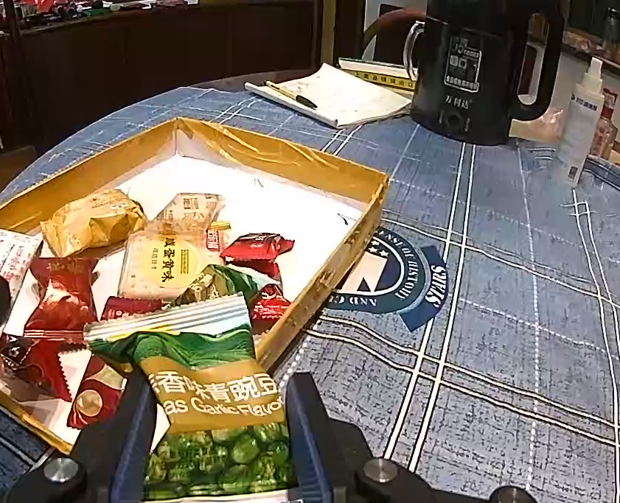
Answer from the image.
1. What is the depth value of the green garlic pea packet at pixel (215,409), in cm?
~10.5 cm
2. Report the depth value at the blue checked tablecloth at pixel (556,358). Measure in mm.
~280 mm
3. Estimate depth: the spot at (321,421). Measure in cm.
~9.7 cm
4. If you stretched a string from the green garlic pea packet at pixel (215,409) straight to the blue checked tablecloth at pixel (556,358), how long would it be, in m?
~0.267 m
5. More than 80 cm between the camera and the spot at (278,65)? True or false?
True
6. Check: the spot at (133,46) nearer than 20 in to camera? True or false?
False
